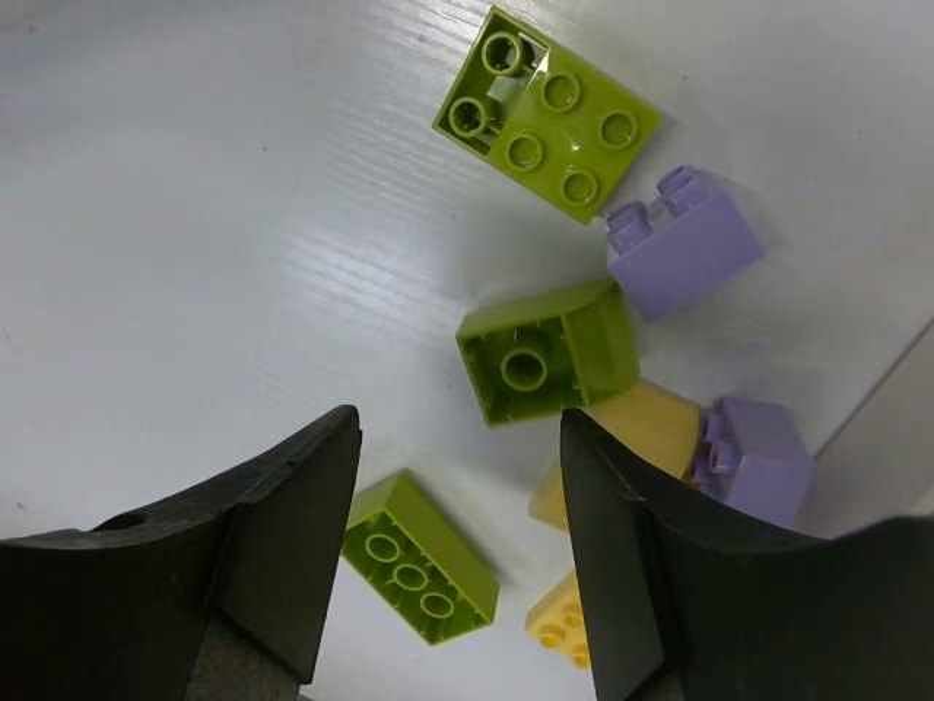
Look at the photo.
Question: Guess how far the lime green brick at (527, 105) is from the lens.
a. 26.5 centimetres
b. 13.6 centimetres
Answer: b

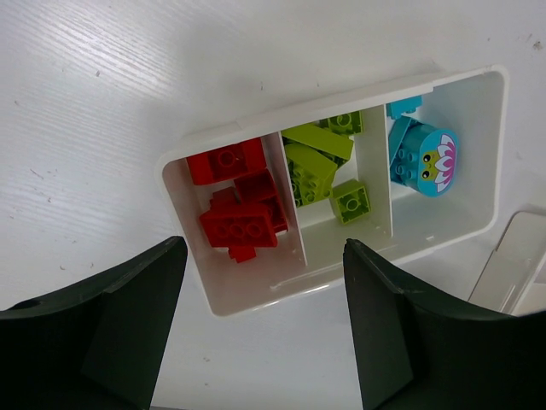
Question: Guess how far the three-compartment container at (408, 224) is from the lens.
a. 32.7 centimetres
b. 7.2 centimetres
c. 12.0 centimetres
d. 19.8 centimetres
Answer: a

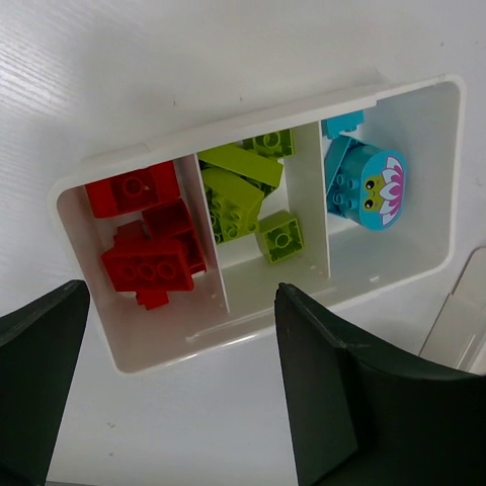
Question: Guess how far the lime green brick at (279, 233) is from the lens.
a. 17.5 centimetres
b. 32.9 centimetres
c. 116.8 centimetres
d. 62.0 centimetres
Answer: b

